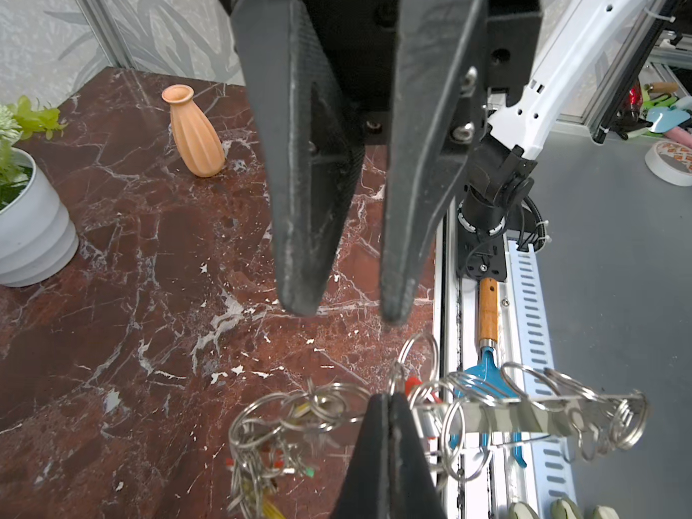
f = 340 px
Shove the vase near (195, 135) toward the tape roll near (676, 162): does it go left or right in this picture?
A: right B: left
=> A
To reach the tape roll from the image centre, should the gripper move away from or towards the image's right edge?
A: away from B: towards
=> B
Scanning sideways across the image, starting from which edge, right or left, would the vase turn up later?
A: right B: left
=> A
